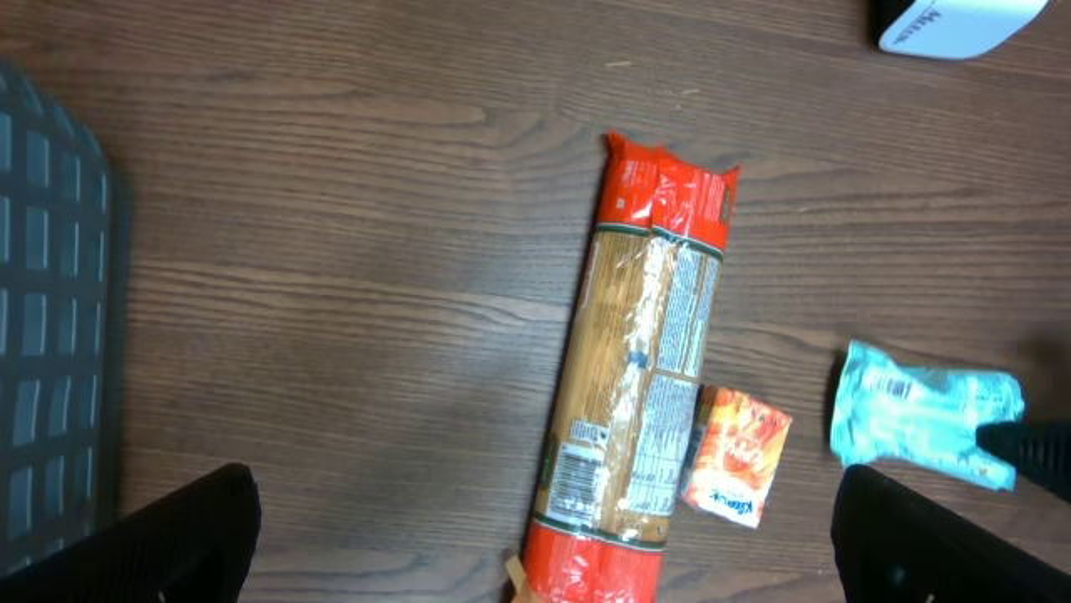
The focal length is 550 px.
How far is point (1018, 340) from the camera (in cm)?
39.2
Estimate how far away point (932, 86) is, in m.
0.401
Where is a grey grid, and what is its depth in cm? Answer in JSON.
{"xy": [54, 168], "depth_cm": 24.3}
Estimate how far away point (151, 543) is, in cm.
6.9
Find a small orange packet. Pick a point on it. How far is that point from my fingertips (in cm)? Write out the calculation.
Where the fingertips would meet: pixel (534, 496), depth ≈ 9.5 cm
Small orange packet: pixel (742, 427), depth ≈ 33.3 cm
Forward = object depth − fingertip depth = 33.3 − 9.5 = 23.8 cm
Right of the fingertips ≈ 12.5 cm
Down from the fingertips ≈ 4.2 cm
Distance = √(forward² + right² + down²) = √(23.8² + 12.5² + 4.2²) = 27.2 cm
